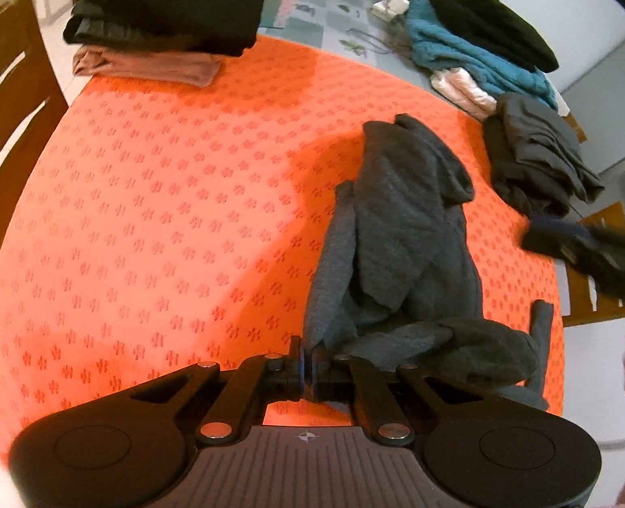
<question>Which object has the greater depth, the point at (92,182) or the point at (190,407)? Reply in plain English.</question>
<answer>That would be the point at (92,182).</answer>
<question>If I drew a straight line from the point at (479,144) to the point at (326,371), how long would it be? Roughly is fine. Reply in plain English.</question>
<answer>About 536mm apart.</answer>
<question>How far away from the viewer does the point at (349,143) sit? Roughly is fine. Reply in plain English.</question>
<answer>That's 346mm.</answer>
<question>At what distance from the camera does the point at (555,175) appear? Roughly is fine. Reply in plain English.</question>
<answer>It's roughly 367mm from the lens.</answer>
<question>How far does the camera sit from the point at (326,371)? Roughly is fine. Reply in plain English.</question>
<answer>The depth is 98mm.</answer>
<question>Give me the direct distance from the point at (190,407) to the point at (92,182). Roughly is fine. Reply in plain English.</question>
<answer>About 260mm apart.</answer>
